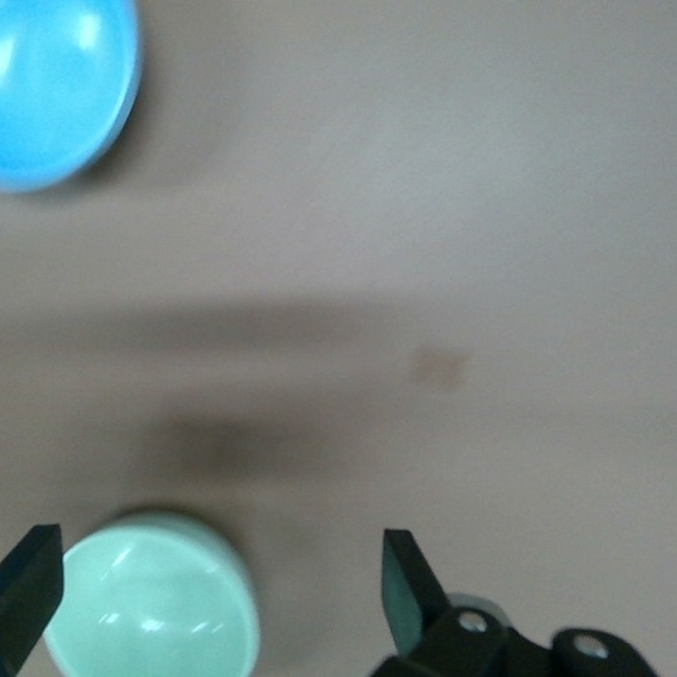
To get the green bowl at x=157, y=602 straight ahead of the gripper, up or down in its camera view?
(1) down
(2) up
(1)
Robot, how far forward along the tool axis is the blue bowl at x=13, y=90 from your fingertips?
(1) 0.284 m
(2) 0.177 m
(2)
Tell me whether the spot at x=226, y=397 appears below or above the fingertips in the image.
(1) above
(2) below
(1)
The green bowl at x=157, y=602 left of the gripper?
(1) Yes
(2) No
(1)
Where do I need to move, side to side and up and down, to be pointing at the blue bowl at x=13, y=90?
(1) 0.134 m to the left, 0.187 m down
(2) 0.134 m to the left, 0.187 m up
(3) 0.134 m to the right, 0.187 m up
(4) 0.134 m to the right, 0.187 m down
(2)
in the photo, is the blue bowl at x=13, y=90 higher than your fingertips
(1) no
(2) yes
(2)
